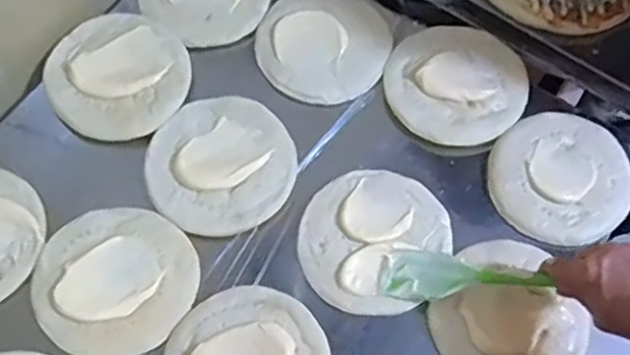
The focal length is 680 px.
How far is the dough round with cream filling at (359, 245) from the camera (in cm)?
66.9
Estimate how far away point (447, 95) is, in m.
0.725
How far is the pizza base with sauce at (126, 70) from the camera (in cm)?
72.9
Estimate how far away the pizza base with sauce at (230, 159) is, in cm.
69.9
